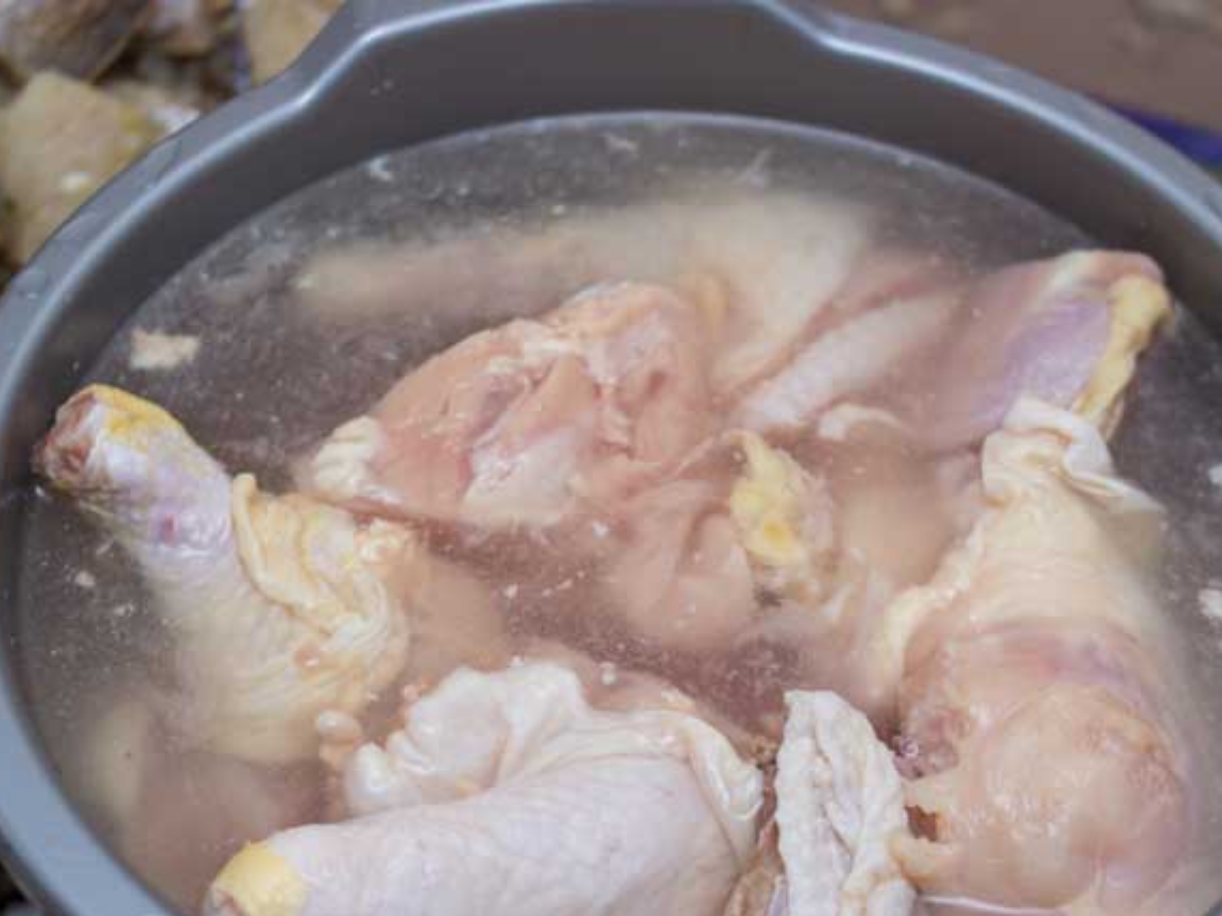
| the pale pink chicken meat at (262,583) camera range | 59.0 centimeters |
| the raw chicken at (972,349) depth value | 65.0 centimeters |
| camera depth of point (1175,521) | 62.1 centimeters |
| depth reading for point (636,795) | 56.0 centimeters |
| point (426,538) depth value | 60.9 centimeters |
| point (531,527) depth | 61.3 centimeters |
